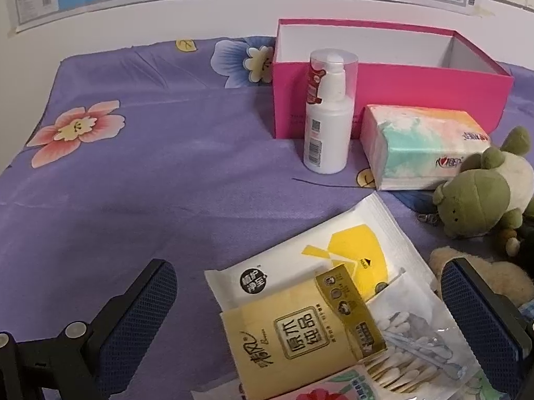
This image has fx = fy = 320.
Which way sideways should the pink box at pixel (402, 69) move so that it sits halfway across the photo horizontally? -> Left.
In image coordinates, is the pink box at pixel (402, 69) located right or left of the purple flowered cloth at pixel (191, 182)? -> Right.
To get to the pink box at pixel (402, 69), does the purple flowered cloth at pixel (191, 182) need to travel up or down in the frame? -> Up.
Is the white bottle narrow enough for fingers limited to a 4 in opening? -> Yep.
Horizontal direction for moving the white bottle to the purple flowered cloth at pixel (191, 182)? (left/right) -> Left.
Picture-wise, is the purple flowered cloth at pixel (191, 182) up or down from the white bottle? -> Down.
